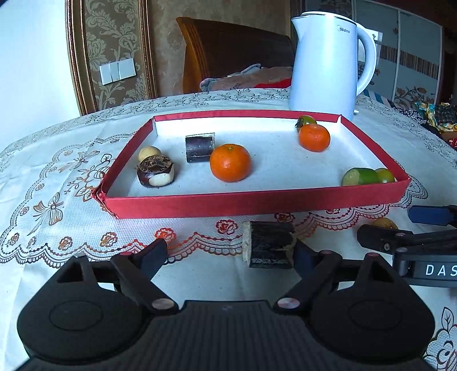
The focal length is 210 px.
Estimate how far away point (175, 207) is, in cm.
17.2
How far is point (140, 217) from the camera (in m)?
0.182
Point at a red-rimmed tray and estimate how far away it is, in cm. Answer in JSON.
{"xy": [265, 131], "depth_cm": 31.8}
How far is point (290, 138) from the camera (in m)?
0.302
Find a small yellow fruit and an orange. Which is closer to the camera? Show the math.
Small yellow fruit: at (148, 151), depth ≈ 23.5 cm
Orange: at (230, 160), depth ≈ 20.6 cm
Comparison: 20.6 < 23.5
Answer: orange
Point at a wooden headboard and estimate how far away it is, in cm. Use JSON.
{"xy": [219, 49], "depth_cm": 112.2}
